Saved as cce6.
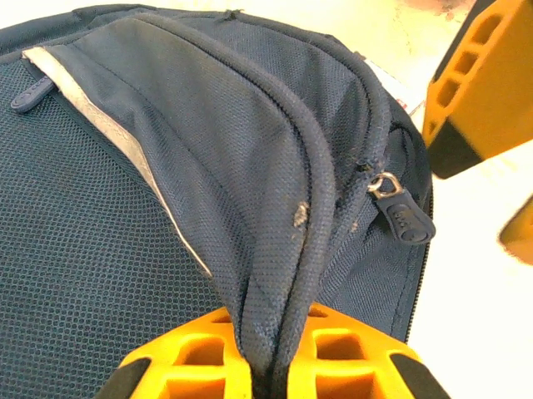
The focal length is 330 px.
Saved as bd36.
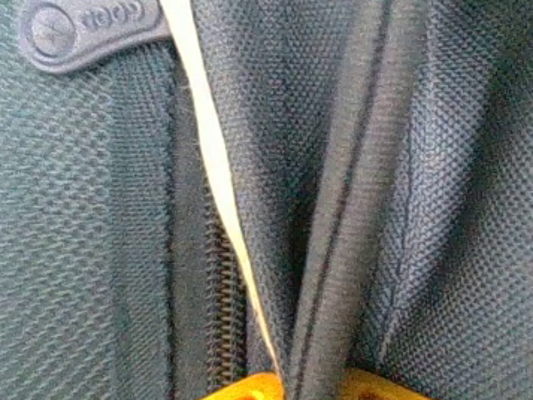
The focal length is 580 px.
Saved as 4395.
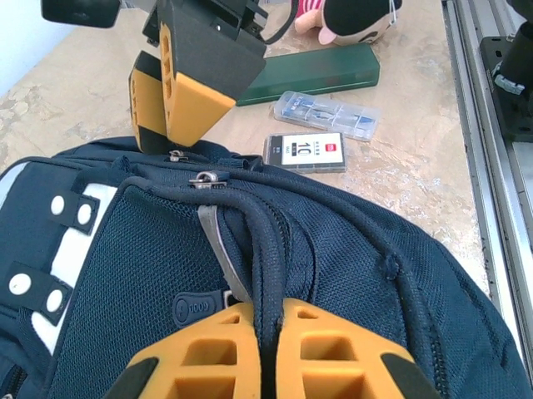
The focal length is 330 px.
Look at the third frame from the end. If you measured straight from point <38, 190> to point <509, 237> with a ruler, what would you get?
About 0.179 meters.

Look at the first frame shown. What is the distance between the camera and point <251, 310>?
About 0.065 meters.

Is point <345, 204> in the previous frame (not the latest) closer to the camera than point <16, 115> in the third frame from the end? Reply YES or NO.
YES.

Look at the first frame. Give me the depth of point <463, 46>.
About 0.125 meters.

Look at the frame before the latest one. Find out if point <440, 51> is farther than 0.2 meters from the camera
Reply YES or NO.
NO.

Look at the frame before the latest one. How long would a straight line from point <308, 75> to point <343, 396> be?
About 0.045 meters.

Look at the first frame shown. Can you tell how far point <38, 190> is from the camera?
About 0.144 meters.

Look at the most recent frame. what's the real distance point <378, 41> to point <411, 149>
About 0.230 meters.

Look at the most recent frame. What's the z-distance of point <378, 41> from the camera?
About 0.494 meters.

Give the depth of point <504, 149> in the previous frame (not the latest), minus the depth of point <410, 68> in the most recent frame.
-0.363 meters.

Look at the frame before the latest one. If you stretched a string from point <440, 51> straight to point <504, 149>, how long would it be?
About 0.017 meters.

